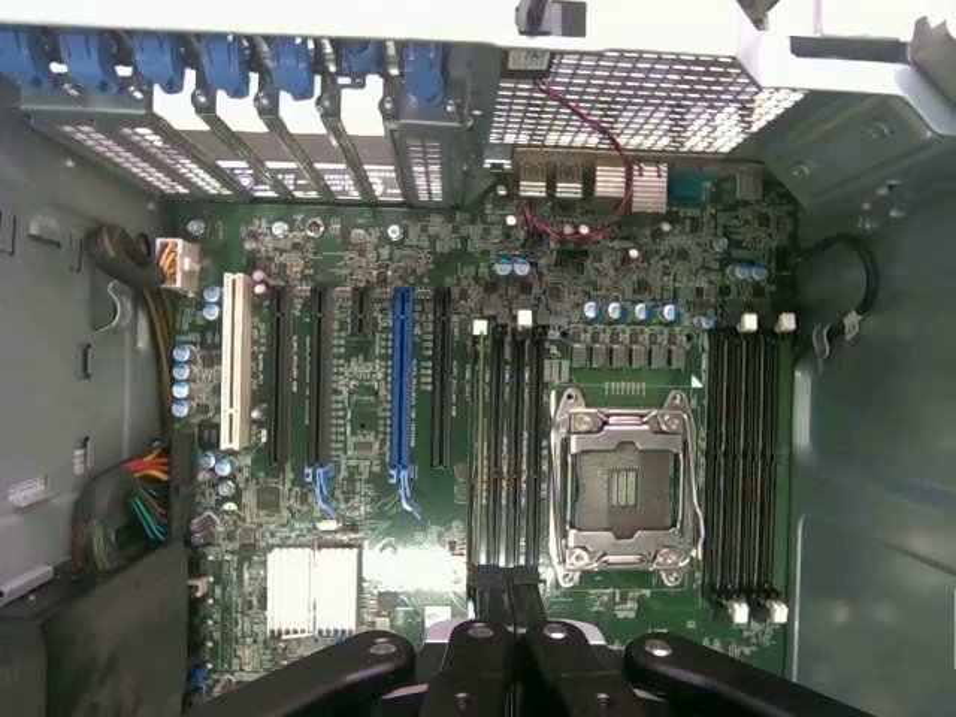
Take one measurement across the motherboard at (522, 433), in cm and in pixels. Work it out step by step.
True span ≈ 30.6 cm
Edges: (199, 446), (787, 424)
Span in pixels = √((787 − 199)² + (446 − 424)²) = 588 px
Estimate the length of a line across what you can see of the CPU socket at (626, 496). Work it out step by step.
True span ≈ 8.3 cm
Edges: (626, 408), (626, 568)
Span in pixels = 568 − 408 = 160 px
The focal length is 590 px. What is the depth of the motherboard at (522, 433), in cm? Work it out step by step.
Depth = focal length × true span / span in pixels = 590 × 30.6 / 588 = 30.7 cm
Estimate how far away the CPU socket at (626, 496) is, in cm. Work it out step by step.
Depth = focal length × true span / span in pixels = 590 × 8.3 / 160 = 30.6 cm
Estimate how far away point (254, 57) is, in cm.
18.4
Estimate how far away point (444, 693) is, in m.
0.080
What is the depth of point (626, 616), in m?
0.309
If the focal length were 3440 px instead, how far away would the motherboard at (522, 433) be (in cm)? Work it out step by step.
Depth = focal length × true span / span in pixels = 3440 × 30.6 / 588 = 179.0 cm
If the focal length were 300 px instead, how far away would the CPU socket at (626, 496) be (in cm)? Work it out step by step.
Depth = focal length × true span / span in pixels = 300 × 8.3 / 160 = 15.6 cm
